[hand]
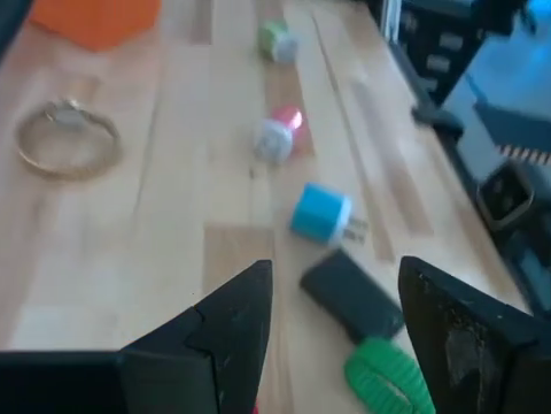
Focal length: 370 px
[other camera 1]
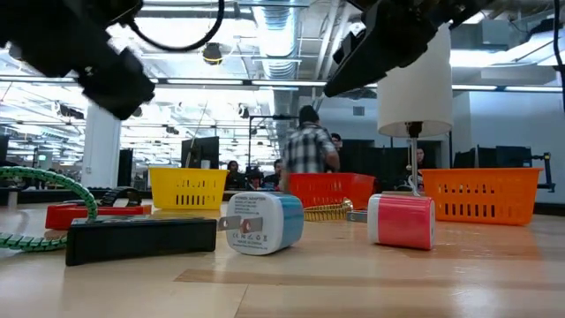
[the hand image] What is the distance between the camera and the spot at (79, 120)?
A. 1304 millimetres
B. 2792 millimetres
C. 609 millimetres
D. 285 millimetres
D.
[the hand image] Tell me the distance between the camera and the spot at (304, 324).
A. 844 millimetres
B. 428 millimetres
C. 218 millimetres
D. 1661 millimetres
C.
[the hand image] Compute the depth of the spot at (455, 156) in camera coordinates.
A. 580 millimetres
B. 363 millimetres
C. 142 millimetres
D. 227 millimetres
B.
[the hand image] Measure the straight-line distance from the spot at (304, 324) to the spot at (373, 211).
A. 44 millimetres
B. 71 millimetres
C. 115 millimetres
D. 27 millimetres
C.
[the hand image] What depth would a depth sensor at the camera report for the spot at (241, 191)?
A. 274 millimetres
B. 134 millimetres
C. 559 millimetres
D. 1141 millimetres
A.
